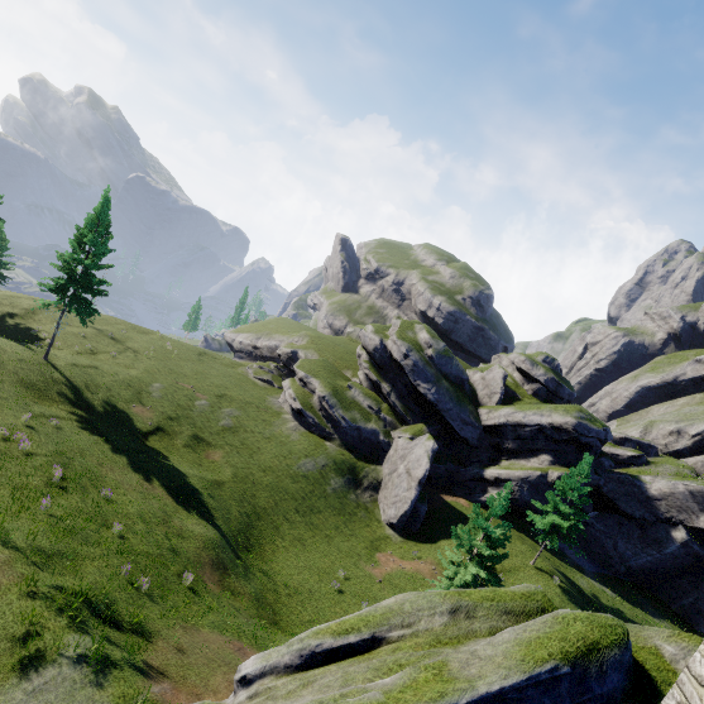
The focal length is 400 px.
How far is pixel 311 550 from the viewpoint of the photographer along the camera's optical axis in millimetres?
31706

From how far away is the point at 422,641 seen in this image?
822cm

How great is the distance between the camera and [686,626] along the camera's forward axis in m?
36.7

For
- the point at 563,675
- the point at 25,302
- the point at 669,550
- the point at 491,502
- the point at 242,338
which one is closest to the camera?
the point at 563,675

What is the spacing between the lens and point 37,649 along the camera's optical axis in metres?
11.4

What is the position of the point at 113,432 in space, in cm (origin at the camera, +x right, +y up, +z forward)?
(-1823, -621, 3032)

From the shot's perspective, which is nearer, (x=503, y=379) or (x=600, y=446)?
(x=600, y=446)

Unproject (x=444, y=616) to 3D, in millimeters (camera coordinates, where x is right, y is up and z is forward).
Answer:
(1943, -5610, 8628)

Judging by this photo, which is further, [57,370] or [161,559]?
[57,370]

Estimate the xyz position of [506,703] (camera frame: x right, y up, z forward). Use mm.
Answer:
(2500, -5728, 6655)

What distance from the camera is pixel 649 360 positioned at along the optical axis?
72859mm

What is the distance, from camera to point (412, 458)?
40214mm

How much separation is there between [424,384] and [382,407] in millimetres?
5935

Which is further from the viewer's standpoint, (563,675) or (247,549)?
(247,549)

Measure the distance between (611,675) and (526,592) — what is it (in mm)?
2090

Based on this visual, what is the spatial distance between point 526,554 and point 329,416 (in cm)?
2287

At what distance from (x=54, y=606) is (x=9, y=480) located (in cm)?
944

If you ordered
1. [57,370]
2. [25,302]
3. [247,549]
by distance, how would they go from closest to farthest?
[247,549] → [57,370] → [25,302]

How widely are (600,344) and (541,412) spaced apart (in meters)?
43.9

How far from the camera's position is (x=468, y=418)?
146 ft

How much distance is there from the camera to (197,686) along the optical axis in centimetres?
1385

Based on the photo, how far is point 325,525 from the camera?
35.0 metres

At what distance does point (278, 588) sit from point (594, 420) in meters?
32.7
